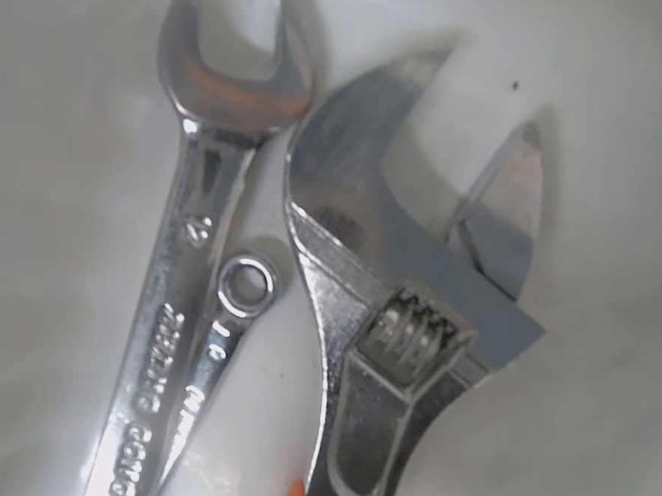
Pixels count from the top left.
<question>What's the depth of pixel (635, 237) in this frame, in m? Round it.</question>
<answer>About 0.10 meters</answer>
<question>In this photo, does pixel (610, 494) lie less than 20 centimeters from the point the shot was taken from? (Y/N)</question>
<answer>Y</answer>
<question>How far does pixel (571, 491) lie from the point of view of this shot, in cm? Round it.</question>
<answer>About 11 centimeters</answer>
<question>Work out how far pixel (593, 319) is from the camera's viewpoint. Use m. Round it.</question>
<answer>About 0.11 meters</answer>
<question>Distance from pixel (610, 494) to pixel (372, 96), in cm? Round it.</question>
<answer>About 10 centimeters</answer>
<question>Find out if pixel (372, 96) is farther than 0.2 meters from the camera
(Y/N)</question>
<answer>N</answer>
